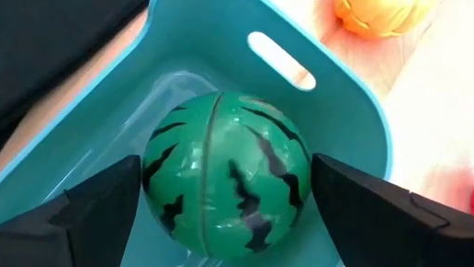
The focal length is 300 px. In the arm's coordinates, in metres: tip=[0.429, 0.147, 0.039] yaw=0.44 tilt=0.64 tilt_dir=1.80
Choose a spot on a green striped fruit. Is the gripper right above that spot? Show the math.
Green striped fruit: at (225, 172)
Going straight down, the gripper lands at: (224, 166)
Offset right in the image ≈ -0.005 m
Offset up in the image ≈ -0.003 m
Image right, in the arm's axes = (cos(yaw), sin(yaw)) = (cos(0.44), sin(0.44)) = (0.905, 0.426)
Image up, in the arm's axes = (-sin(yaw), cos(yaw)) = (-0.426, 0.905)
Move = offset right × image right + offset up × image up = -0.005 × (0.905, 0.426) + (-0.003) × (-0.426, 0.905) = (-0.003, -0.005) m
New position = tip + move = (0.429, 0.147) + (-0.003, -0.005) = (0.426, 0.142) m
Length of the move = √((-0.003)² + (-0.005)²) = 0.006 m
Lined up (within 0.02 m)? 0.006 < 0.02, so yes
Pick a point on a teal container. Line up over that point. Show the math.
Teal container: at (332, 100)
Going straight down, the gripper lands at: (224, 166)
Offset right in the image ≈ 0.046 m
Offset up in the image ≈ 0.028 m
Image right, in the arm's axes = (cos(yaw), sin(yaw)) = (cos(0.44), sin(0.44)) = (0.905, 0.426)
Image up, in the arm's axes = (-sin(yaw), cos(yaw)) = (-0.426, 0.905)
Move = offset right × image right + offset up × image up = 0.046 × (0.905, 0.426) + 0.028 × (-0.426, 0.905) = (0.030, 0.045) m
New position = tip + move = (0.429, 0.147) + (0.030, 0.045) = (0.459, 0.192) m
Length of the move = √(0.030² + 0.045²) = 0.054 m
Lined up before moving (within 0.02 m)? 0.054 ≥ 0.02, so no
